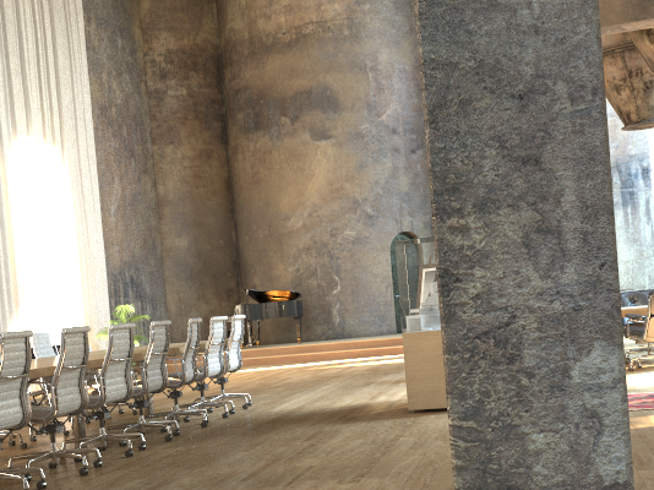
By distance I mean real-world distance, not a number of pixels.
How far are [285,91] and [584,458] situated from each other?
22.5m

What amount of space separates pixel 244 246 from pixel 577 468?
76.4 ft

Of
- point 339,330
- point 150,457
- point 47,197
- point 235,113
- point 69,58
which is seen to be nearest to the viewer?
point 150,457

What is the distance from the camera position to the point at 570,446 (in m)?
2.81

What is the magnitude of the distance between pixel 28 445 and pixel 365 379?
250 inches

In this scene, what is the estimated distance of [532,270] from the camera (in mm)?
2845

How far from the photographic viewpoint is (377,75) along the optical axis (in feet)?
81.5

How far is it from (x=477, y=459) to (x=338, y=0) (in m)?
22.7

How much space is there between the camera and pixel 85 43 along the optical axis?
21.7m

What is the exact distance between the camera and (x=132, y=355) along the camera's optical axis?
894cm

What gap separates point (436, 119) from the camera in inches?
114

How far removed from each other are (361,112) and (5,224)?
9854mm

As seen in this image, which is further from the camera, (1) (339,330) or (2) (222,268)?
(2) (222,268)

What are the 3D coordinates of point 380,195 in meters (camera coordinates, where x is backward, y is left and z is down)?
(-24.62, -1.16, -1.08)

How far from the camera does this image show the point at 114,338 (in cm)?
809

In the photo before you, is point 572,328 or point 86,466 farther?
point 86,466

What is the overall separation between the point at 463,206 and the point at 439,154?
0.49 ft

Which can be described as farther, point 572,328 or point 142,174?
point 142,174

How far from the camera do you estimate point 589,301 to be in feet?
9.23

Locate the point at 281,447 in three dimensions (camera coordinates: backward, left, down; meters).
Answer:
(-7.86, 0.33, 1.49)

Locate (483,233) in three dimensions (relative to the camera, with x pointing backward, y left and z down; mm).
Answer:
(-2870, -400, -26)

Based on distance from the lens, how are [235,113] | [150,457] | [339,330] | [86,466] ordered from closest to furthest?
[86,466]
[150,457]
[339,330]
[235,113]

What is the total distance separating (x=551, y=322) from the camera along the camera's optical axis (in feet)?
9.28
